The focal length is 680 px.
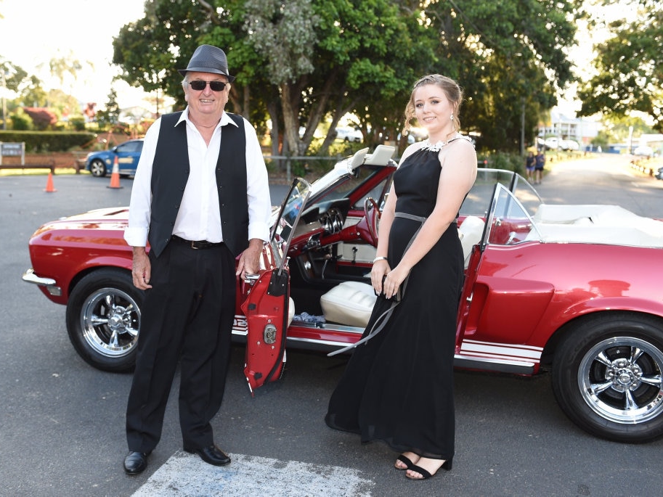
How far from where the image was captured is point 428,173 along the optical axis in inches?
124

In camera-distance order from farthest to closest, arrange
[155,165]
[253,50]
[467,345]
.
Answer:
[253,50] > [467,345] > [155,165]

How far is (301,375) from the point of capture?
15.4ft

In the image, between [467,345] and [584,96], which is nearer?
[467,345]

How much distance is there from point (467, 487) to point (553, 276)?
49.6 inches

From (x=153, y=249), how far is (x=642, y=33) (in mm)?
35366

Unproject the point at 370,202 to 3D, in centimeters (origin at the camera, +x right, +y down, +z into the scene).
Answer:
(29, -33, 497)

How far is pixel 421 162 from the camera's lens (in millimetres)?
3207

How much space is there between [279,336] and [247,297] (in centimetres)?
25

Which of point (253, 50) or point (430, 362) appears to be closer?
point (430, 362)

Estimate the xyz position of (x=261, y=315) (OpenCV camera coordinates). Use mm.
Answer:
(-353, 335, 3422)

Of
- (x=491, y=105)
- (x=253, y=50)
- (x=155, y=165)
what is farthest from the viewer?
(x=491, y=105)

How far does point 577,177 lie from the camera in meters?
32.3

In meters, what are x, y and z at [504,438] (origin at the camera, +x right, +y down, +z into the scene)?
(0.97, 1.06, 3.80)

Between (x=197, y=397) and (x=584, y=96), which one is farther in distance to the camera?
(x=584, y=96)

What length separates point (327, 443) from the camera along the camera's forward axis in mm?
3694

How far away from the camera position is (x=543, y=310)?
12.3 feet

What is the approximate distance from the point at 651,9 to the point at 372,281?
3553cm

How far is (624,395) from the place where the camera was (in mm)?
3800

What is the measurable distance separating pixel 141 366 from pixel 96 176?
23108 millimetres

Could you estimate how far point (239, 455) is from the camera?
3.53 m

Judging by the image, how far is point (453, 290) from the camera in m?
3.25

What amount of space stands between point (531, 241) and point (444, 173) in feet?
3.49
